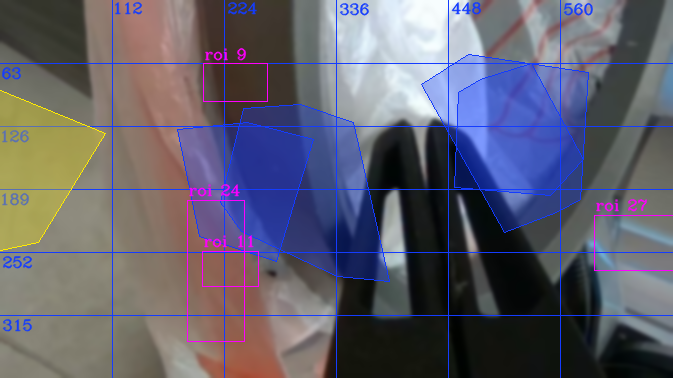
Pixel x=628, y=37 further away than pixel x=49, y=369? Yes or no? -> no
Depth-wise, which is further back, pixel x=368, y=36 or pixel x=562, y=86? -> pixel x=562, y=86
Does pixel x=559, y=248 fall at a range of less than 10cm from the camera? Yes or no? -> no
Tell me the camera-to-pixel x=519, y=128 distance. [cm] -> 23.8cm
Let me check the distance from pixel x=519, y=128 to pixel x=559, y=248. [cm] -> 5.1cm
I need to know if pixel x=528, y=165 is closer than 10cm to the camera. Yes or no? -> no
